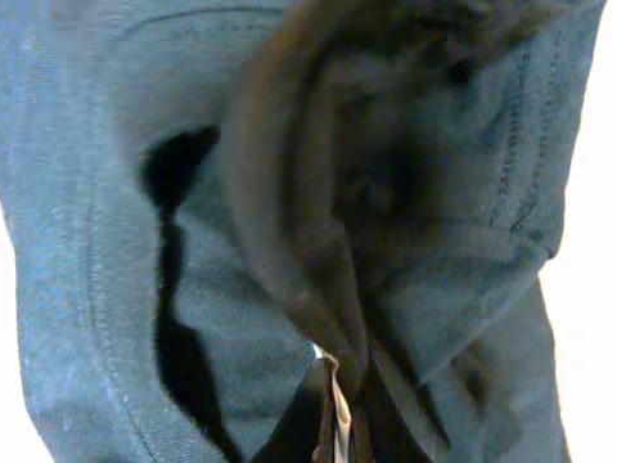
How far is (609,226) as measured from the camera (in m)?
0.147

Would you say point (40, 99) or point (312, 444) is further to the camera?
point (40, 99)

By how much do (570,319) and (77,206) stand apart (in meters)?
0.195

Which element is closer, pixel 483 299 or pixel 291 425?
pixel 291 425

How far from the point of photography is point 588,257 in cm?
15.2

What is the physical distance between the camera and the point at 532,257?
154 millimetres

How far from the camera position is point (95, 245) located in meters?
0.162

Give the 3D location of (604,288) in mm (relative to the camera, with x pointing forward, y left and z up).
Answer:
(154, -116, -22)

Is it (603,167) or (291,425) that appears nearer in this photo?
(291,425)

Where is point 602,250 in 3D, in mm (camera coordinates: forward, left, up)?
(150, -112, -7)

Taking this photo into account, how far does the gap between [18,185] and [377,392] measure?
15.4cm

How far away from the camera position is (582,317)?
0.158m

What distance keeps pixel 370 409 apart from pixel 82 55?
0.145 m

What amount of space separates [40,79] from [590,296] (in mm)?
218

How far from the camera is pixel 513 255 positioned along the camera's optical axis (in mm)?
156

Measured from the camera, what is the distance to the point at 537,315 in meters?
0.161

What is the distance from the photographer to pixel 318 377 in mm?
81
